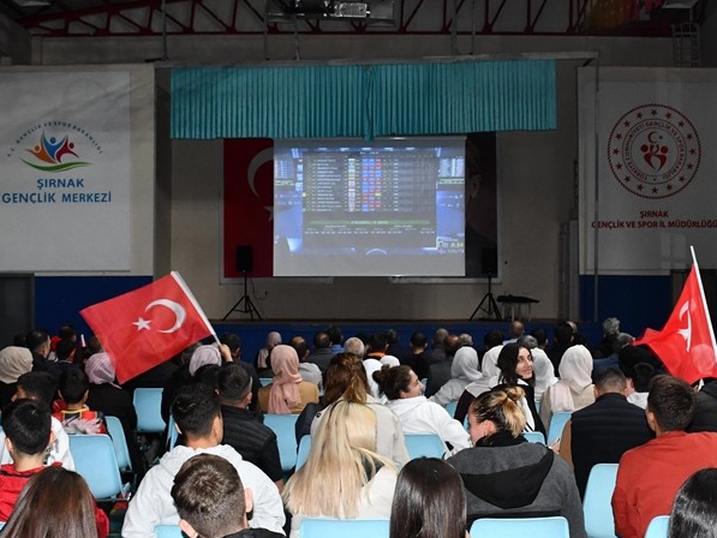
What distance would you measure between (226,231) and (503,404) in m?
15.8

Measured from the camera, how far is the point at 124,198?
16.7m

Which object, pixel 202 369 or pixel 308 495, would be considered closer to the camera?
pixel 308 495

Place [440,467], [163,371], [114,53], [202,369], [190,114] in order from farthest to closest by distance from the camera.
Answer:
[114,53], [190,114], [163,371], [202,369], [440,467]

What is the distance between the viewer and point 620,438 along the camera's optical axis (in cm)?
500

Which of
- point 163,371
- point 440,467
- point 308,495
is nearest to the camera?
point 440,467

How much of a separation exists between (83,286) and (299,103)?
4.21 metres

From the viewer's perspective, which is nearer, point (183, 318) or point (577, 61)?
point (183, 318)

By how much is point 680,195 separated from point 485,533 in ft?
46.5

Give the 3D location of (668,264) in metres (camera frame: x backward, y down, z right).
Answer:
(-16.52, -0.07, 4.72)

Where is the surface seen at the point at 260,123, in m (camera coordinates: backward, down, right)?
(-16.19, -2.11, -1.42)

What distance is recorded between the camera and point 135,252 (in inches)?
657

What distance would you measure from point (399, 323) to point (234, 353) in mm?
8346

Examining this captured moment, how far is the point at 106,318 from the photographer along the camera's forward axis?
6831mm

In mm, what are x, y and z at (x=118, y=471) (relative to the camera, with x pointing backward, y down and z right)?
(-5790, 1056, -1247)

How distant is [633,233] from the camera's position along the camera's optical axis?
1664 cm

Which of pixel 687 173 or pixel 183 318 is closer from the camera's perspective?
pixel 183 318

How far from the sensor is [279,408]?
22.9 feet

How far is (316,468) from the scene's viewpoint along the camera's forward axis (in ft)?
12.5

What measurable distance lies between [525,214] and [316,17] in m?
6.14

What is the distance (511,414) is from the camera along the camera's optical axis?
13.4ft

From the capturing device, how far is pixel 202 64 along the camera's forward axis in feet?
54.0

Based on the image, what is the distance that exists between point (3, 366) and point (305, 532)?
3.82m
